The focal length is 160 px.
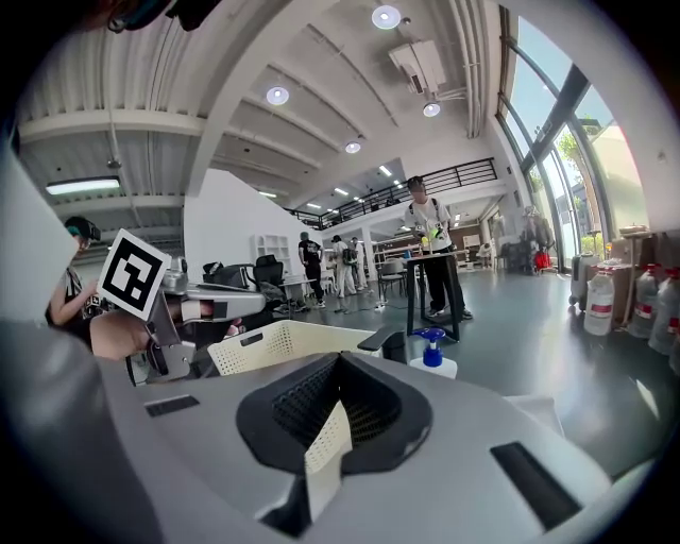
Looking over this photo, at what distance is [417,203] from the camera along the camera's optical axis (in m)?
1.666

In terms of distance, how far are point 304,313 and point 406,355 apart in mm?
2849

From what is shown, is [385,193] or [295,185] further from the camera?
[295,185]

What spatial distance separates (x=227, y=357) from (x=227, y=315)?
297 millimetres

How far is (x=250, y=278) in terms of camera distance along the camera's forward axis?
2.358 metres

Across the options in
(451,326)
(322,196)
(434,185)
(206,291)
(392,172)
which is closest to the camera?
(206,291)

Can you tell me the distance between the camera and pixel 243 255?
11.125 ft

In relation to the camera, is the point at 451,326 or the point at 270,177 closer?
the point at 451,326

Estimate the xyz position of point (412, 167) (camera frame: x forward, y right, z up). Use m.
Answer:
(5.008, 2.640, 4.001)

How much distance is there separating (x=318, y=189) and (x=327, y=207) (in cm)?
106.0

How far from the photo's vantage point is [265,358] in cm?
43.2

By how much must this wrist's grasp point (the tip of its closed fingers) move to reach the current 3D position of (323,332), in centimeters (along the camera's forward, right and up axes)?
(29.6, -3.9, -9.3)

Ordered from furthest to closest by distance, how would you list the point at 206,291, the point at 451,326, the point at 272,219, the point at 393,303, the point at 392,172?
the point at 392,172
the point at 272,219
the point at 393,303
the point at 451,326
the point at 206,291

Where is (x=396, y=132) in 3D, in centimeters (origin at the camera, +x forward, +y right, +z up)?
(484.9, 215.9, 557.3)

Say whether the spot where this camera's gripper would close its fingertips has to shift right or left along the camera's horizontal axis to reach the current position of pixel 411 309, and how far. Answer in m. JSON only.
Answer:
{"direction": "right", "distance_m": 0.659}

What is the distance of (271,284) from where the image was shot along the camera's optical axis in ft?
7.644

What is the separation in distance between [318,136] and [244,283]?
611.7 cm

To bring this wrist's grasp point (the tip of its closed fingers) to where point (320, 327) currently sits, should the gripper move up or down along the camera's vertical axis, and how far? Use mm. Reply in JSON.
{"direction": "down", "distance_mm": 84}

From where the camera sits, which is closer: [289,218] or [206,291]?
[206,291]

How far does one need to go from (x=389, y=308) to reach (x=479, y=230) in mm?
5829

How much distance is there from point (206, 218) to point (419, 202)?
3.849m

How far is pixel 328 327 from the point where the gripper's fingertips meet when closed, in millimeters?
295

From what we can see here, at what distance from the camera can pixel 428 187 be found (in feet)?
15.952

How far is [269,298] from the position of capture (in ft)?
6.831

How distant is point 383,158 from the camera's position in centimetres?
547.7

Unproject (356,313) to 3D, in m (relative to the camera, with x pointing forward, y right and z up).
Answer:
(2.458, 0.237, -0.598)

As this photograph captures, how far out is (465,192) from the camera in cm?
396.0
